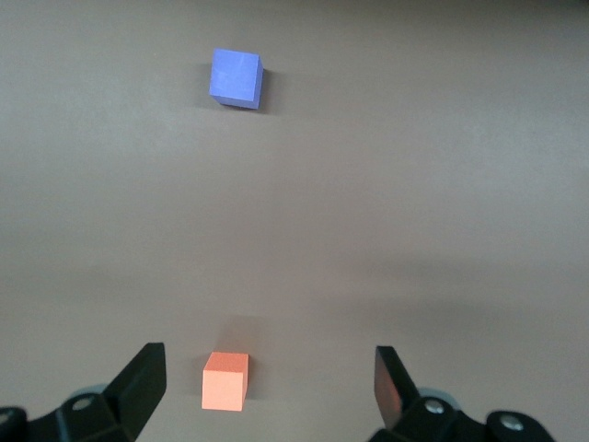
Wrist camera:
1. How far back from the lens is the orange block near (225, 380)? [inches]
Maybe 20.8 inches.
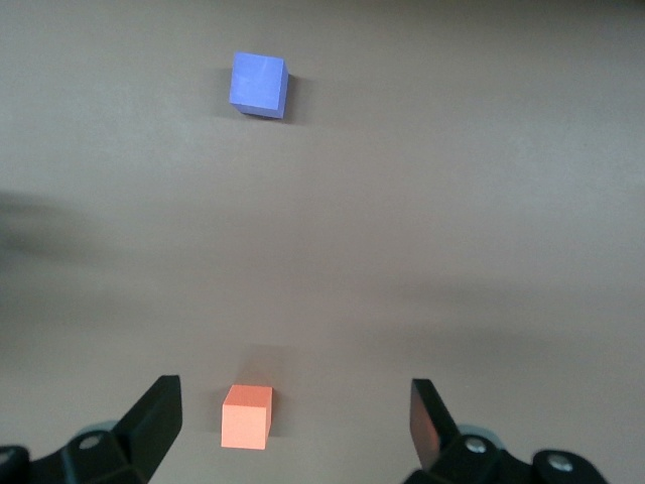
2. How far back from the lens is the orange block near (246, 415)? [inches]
Maybe 20.7 inches.
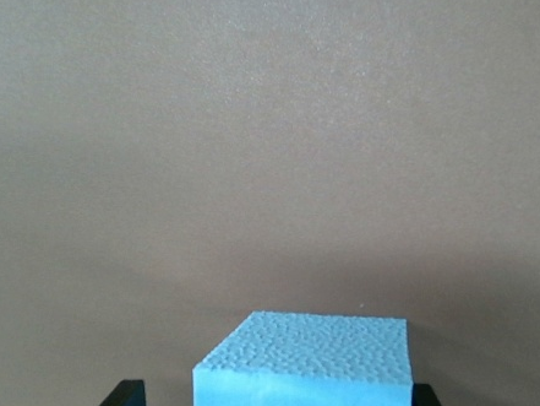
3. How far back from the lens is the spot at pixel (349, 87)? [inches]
Maybe 6.5 inches.
